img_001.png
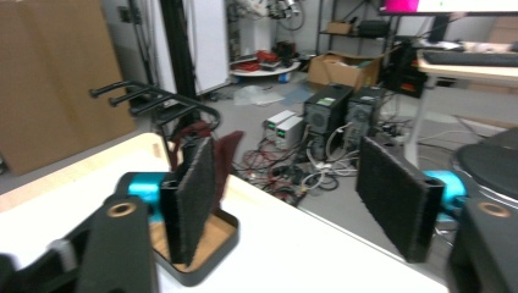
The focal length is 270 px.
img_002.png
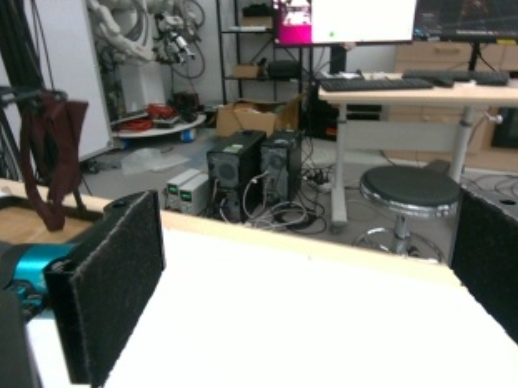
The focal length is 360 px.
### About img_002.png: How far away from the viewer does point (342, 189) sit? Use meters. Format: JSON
{"result_m": 1.97}

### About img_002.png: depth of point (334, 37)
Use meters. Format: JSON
{"result_m": 1.64}

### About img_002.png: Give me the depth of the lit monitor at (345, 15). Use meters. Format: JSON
{"result_m": 1.59}

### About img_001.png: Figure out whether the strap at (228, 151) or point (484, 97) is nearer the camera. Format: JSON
{"result": "strap at (228, 151)"}

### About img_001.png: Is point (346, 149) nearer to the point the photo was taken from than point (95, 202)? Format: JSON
{"result": false}

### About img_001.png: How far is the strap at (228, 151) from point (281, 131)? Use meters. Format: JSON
{"result_m": 1.50}

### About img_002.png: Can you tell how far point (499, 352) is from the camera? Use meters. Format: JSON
{"result_m": 0.30}

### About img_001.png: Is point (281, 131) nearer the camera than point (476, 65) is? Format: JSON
{"result": false}

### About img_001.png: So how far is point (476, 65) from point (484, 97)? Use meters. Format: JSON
{"result_m": 0.51}

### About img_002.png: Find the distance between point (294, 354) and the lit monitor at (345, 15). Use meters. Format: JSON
{"result_m": 1.62}

